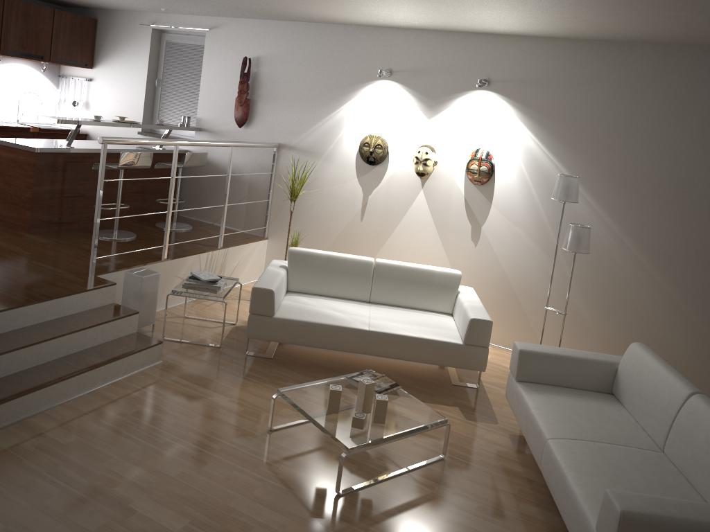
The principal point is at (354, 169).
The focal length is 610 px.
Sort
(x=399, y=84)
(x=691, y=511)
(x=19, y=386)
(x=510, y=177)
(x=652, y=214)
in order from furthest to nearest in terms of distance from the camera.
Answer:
(x=399, y=84), (x=510, y=177), (x=652, y=214), (x=19, y=386), (x=691, y=511)

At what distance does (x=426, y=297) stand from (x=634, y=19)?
261 centimetres

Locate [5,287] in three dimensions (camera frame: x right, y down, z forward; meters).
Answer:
(-2.34, 0.80, 4.07)

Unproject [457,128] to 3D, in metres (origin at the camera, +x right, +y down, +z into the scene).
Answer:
(0.96, -0.38, 5.65)

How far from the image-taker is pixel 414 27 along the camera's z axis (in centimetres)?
572

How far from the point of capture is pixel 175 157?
5.19 metres

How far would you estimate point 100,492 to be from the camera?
2.85 metres

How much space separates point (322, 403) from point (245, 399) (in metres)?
0.70

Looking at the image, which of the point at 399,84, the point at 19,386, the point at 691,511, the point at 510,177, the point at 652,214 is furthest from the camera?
the point at 399,84

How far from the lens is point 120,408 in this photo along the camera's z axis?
11.8ft

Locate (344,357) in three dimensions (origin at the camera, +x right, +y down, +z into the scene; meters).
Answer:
(-0.09, 1.49, 4.82)

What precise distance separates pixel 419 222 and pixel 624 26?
8.19 ft

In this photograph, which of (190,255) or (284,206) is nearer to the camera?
(190,255)

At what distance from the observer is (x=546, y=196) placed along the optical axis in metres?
5.31

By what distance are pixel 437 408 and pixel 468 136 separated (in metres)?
2.47

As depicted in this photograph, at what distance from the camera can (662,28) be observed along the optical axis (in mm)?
4280

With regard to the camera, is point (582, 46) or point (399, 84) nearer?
point (582, 46)

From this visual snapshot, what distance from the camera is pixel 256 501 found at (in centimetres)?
294

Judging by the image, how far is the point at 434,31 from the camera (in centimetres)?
574

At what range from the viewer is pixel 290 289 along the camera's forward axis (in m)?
5.02

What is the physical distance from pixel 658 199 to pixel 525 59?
1609 millimetres

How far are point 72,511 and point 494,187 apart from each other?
401 centimetres

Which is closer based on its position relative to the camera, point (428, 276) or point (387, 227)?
point (428, 276)
